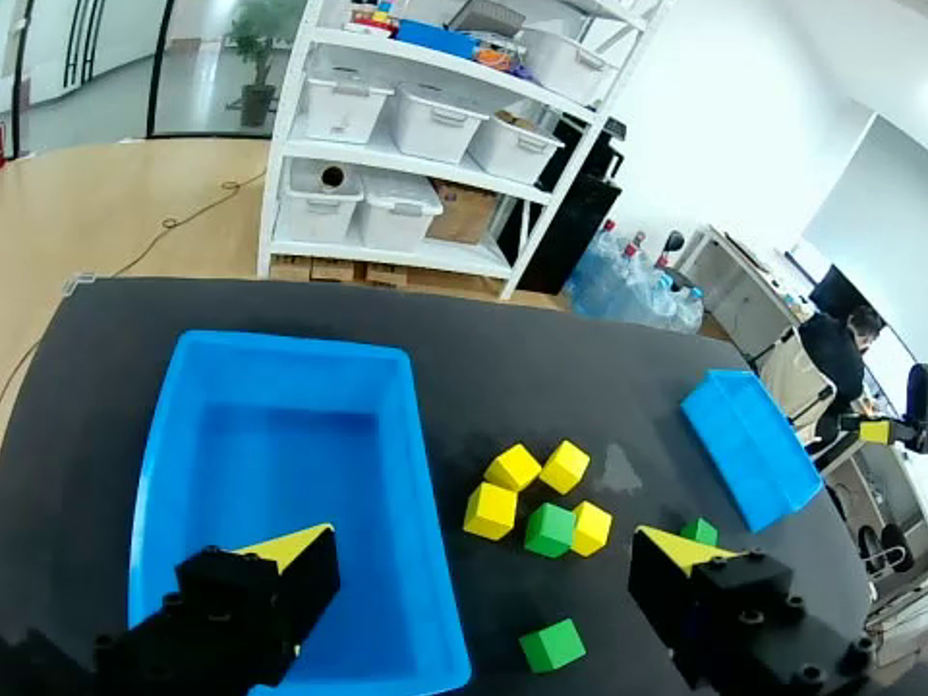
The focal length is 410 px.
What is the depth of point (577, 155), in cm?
142.4
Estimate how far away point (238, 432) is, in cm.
26.9
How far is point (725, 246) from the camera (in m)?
2.186
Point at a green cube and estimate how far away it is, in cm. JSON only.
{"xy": [551, 646], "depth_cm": 22.7}
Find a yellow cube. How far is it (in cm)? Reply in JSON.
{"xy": [492, 505], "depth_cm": 29.0}
